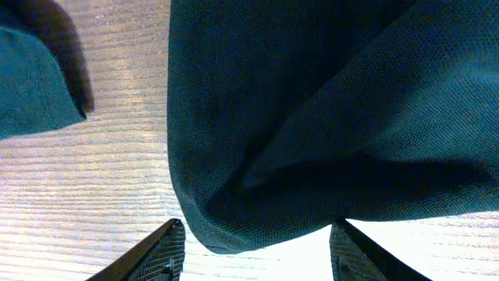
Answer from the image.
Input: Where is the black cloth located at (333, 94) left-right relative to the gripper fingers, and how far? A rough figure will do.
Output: My estimate is 3 centimeters to the right.
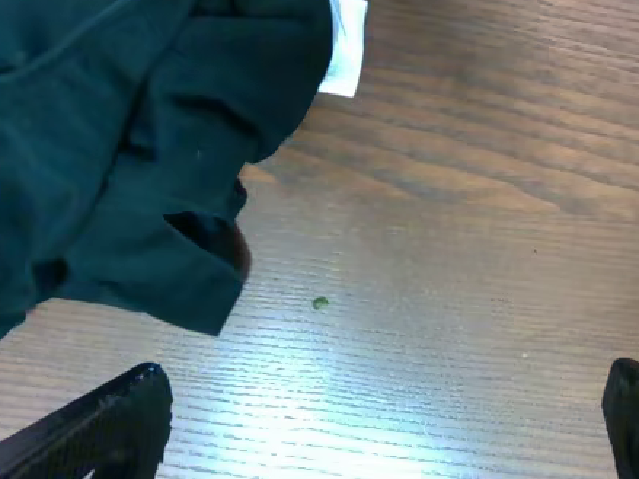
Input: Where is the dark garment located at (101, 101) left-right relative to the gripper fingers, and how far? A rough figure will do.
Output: My estimate is 12 centimeters to the left.
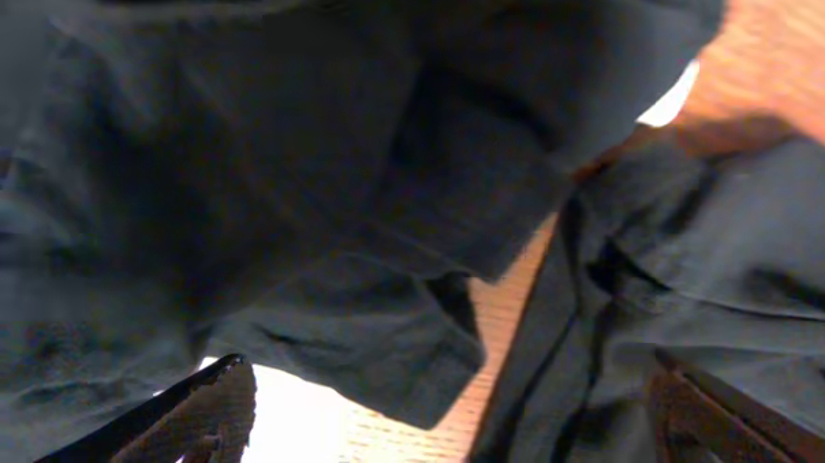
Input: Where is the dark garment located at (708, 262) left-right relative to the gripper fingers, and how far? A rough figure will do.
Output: My estimate is 9 centimeters to the right.
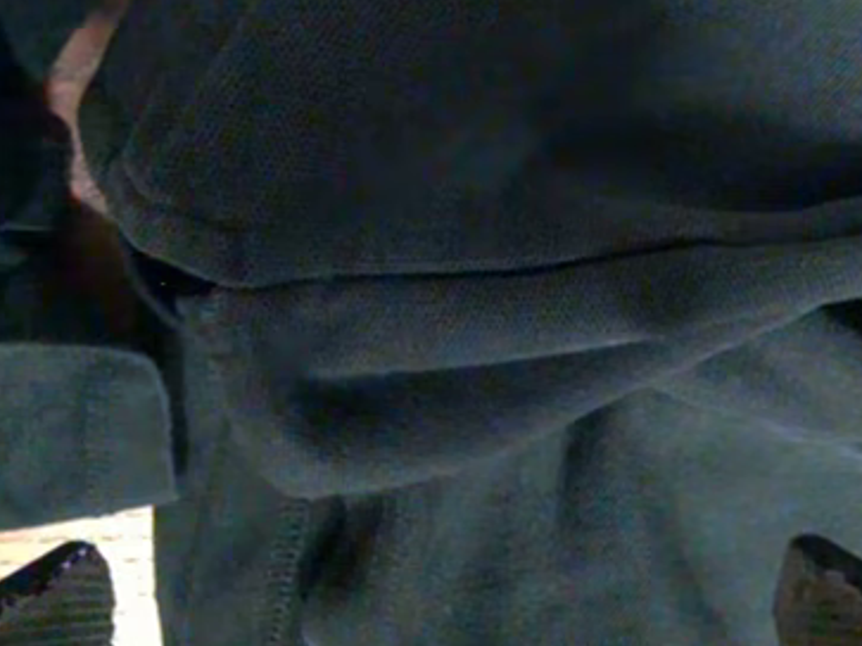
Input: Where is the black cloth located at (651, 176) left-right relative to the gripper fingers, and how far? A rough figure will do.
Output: My estimate is 4 centimeters to the right.
